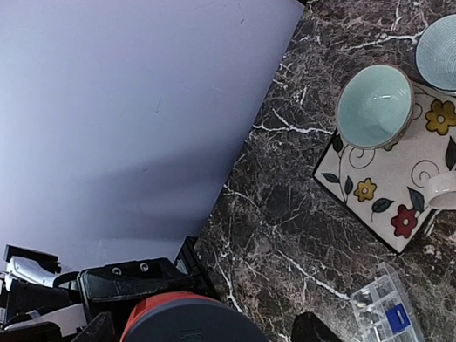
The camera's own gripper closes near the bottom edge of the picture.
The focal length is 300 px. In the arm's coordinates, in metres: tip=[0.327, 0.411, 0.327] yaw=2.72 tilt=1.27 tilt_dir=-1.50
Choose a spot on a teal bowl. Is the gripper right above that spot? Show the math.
Teal bowl: at (375, 103)
Going straight down, the gripper lands at: (443, 304)
Gap right in the image ≈ 0.006 m (measured in the arm's xy plane; from this camera angle, the point appears left of the landing spot)
Gap up in the image ≈ 0.269 m
Image right, in the arm's axes = (cos(yaw), sin(yaw)) = (cos(2.72), sin(2.72)) = (-0.912, 0.409)
Image up, in the arm's axes = (-sin(yaw), cos(yaw)) = (-0.409, -0.912)
Move = gap right × image right + gap up × image up = 0.006 × (-0.912, 0.409) + 0.269 × (-0.409, -0.912) = (-0.115, -0.243) m
New position = tip + move = (0.327, 0.411) + (-0.115, -0.243) = (0.212, 0.168) m
Distance to move = √((-0.115)² + (-0.243)²) = 0.269 m
Lined up (within 0.02 m)? 0.269 ≥ 0.02, so no
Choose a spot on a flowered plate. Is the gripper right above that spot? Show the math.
Flowered plate: at (379, 183)
Going straight down, the gripper lands at: (443, 304)
Gap right in the image ≈ -0.043 m
Gap up in the image ≈ 0.177 m
Image right, in the arm's axes = (cos(yaw), sin(yaw)) = (cos(2.72), sin(2.72)) = (-0.912, 0.409)
Image up, in the arm's axes = (-sin(yaw), cos(yaw)) = (-0.409, -0.912)
Move = gap right × image right + gap up × image up = -0.043 × (-0.912, 0.409) + 0.177 × (-0.409, -0.912) = (-0.033, -0.179) m
New position = tip + move = (0.327, 0.411) + (-0.033, -0.179) = (0.294, 0.232) m
Distance to move = √((-0.033)² + (-0.179)²) = 0.182 m
Lined up (within 0.02 m)? 0.182 ≥ 0.02, so no
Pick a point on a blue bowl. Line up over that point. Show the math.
Blue bowl: at (449, 51)
Going straight down, the gripper lands at: (443, 304)
Gap right in the image ≈ 0.138 m
Gap up in the image ≈ 0.276 m
Image right, in the arm's axes = (cos(yaw), sin(yaw)) = (cos(2.72), sin(2.72)) = (-0.912, 0.409)
Image up, in the arm's axes = (-sin(yaw), cos(yaw)) = (-0.409, -0.912)
Move = gap right × image right + gap up × image up = 0.138 × (-0.912, 0.409) + 0.276 × (-0.409, -0.912) = (-0.239, -0.195) m
New position = tip + move = (0.327, 0.411) + (-0.239, -0.195) = (0.088, 0.216) m
Distance to move = √((-0.239)² + (-0.195)²) = 0.308 m
Lined up to begin with (within 0.02 m)? 0.308 ≥ 0.02, so no
